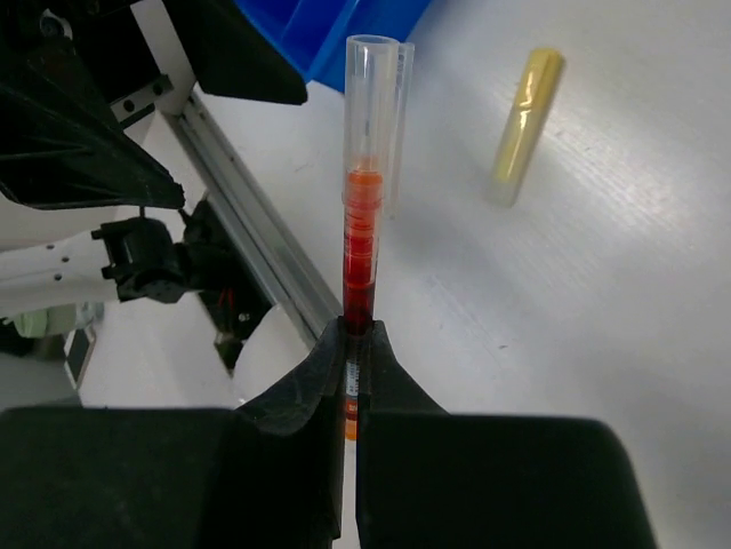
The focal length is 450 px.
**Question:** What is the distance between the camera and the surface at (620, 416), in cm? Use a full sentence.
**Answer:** The surface at (620, 416) is at a depth of 30.9cm.

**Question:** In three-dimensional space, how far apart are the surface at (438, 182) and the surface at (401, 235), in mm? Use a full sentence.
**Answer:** Measured in 3D, the distance from the surface at (438, 182) to the surface at (401, 235) is 60mm.

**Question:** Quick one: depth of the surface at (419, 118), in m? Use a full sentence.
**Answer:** The surface at (419, 118) appears at a camera distance of 0.407m.

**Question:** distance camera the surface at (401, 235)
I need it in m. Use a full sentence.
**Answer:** The camera sees the surface at (401, 235) at a depth of 0.422m.

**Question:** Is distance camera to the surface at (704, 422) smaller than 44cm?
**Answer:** yes

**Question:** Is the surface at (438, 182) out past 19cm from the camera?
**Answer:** yes

